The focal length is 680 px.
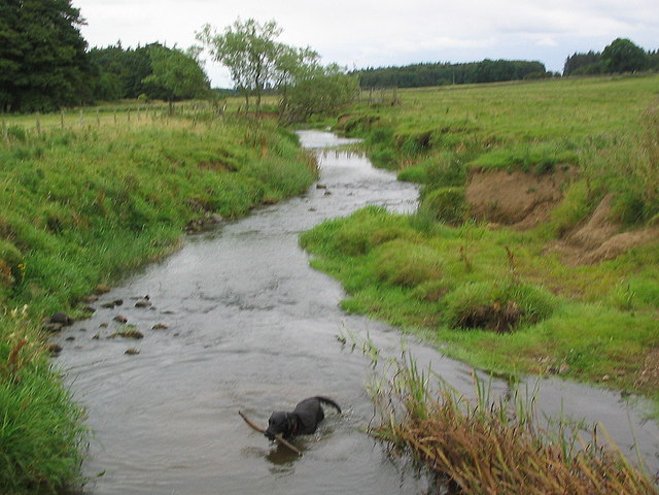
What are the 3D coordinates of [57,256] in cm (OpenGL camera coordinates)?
(-615, -20, -1531)

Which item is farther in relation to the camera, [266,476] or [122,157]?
[122,157]

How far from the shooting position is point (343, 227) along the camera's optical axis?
767 inches

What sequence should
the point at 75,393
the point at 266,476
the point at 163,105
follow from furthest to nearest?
the point at 163,105, the point at 75,393, the point at 266,476

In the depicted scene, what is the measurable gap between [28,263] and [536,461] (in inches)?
463

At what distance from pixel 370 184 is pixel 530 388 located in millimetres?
21243

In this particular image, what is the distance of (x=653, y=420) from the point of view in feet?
28.6

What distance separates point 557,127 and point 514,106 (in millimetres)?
18096

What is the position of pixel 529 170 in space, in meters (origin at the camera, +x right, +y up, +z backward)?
(6.08, 2.33, -20.58)

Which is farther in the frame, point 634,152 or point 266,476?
point 634,152

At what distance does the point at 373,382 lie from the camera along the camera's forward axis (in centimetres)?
998

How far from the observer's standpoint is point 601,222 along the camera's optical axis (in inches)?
624

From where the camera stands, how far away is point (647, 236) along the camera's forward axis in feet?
45.9

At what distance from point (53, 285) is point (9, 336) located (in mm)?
5884

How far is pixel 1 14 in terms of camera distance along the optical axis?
179 feet

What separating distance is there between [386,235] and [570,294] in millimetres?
5760

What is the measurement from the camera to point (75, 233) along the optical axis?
56.8ft

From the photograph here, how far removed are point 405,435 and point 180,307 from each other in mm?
7538

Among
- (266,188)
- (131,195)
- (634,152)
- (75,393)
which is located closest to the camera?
(75,393)

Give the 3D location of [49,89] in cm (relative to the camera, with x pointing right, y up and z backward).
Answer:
(-2342, 1324, -5681)

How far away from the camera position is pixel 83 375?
10.4m

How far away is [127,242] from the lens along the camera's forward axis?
1845 centimetres

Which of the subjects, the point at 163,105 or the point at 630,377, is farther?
the point at 163,105
